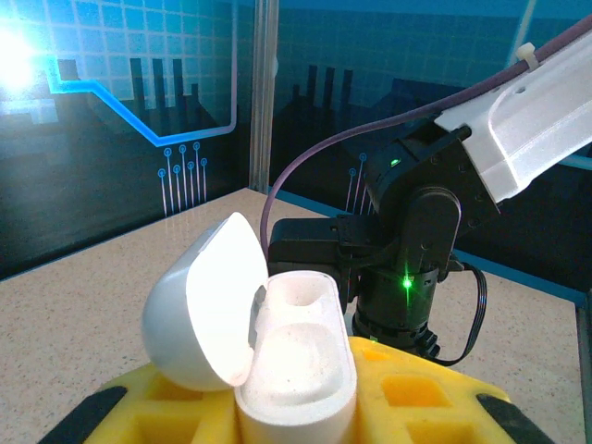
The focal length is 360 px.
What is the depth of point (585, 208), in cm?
58.1
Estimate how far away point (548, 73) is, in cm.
19.7
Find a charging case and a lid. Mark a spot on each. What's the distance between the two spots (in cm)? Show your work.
Charging case: pixel (227, 326), depth ~ 6.7 cm
Lid: pixel (227, 275), depth ~ 7.5 cm
Difference in the image plane ~ 0.8 cm
Depth difference = 7.5 - 6.7 = 0.8 cm
Total distance = sqrt(difference in the image plane**2 + depth difference**2) = sqrt(0.8**2 + 0.8**2) = 1.1 cm
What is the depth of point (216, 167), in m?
0.836
